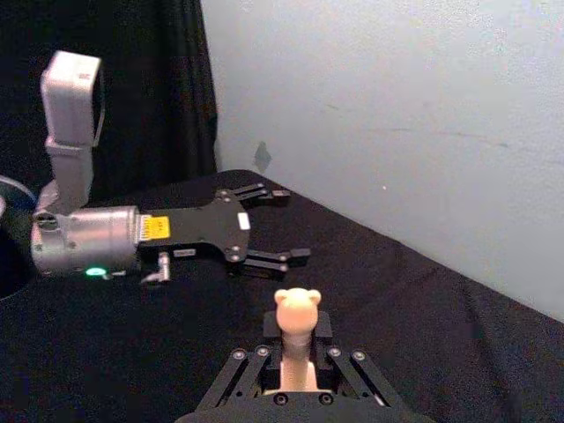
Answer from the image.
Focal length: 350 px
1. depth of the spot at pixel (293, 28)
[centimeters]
58.8
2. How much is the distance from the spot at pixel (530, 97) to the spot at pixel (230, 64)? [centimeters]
60.4
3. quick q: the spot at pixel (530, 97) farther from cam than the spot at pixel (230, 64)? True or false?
false
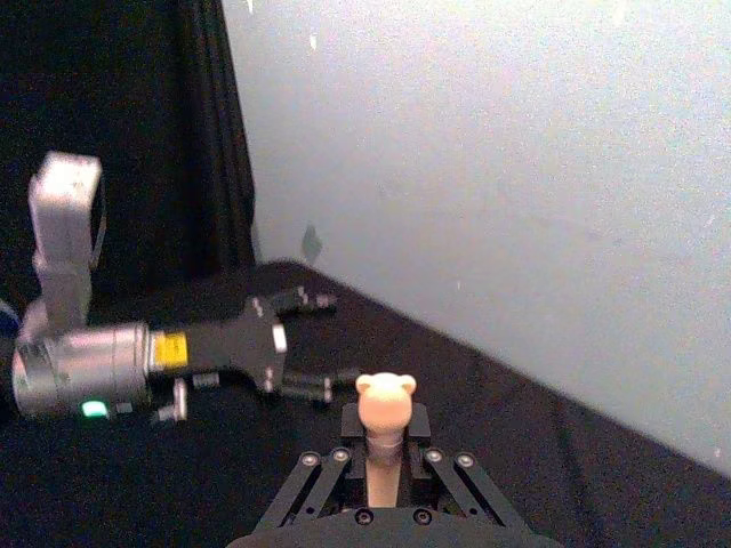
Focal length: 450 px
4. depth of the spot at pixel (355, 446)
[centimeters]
13.9
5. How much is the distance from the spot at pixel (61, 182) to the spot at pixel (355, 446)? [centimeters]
18.3
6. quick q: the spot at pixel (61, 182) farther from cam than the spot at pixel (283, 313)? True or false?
false
